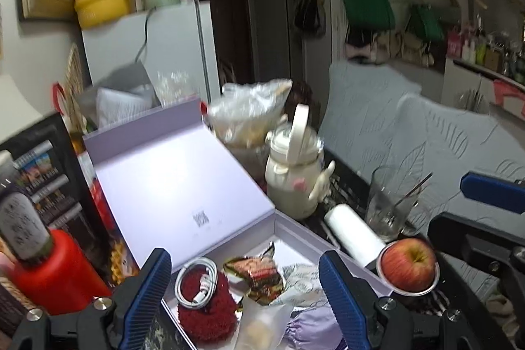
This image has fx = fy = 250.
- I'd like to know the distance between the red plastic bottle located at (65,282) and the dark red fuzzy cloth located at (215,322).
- 6.9 inches
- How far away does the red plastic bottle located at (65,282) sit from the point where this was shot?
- 8.4 inches
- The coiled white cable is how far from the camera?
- 11.7 inches
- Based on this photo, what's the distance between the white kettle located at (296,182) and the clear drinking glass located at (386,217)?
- 6.1 inches
